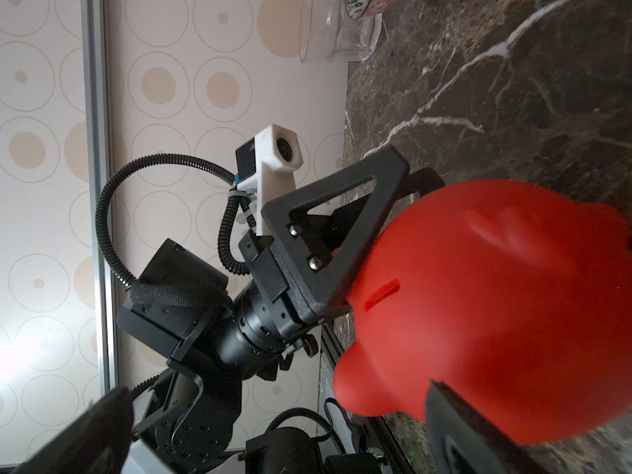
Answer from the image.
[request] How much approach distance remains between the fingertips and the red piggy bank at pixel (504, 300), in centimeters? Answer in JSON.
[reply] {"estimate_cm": 1.3}
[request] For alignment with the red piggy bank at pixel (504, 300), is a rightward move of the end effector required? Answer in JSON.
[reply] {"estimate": true}
